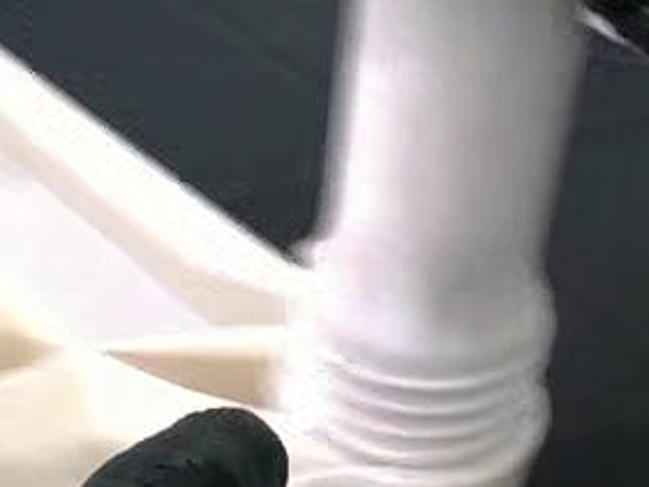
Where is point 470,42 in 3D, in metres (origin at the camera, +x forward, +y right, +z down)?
(0.130, 0.020, -0.027)

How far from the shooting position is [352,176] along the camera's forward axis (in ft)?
0.509

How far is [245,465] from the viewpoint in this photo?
0.090 metres

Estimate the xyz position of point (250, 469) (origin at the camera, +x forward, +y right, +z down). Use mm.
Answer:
(91, -7, 22)

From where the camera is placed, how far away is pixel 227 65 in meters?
0.385

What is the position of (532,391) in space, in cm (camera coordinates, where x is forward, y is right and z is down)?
(17.1, 3.8, 2.7)

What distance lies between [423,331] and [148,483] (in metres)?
0.084

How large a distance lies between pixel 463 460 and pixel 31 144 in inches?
6.87

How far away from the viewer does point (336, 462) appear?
168 millimetres

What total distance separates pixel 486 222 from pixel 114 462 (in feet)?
0.265

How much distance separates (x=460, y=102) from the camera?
0.448 feet

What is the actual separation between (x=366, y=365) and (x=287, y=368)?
2.1 cm

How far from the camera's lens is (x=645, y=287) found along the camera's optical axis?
280mm

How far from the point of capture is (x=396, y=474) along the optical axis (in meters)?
0.166

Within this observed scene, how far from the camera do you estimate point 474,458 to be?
16.6 centimetres

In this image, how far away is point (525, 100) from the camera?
0.450 feet

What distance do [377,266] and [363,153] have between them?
1.9cm
